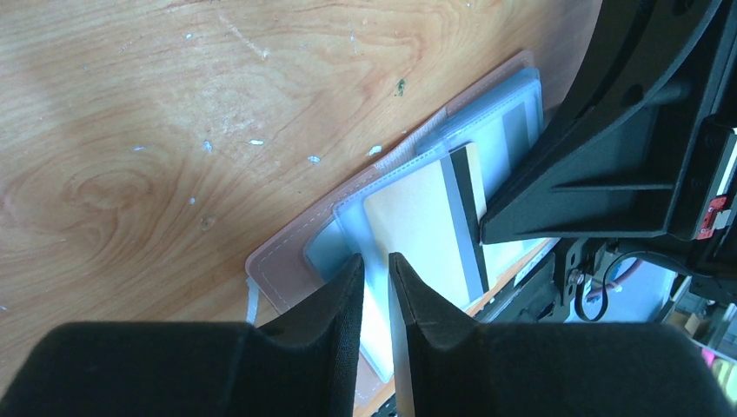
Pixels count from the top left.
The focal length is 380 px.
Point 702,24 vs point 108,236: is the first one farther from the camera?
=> Yes.
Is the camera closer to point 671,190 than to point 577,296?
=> Yes.
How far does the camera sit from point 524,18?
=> 17.4 centimeters.
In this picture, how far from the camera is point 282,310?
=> 13.8 centimeters.
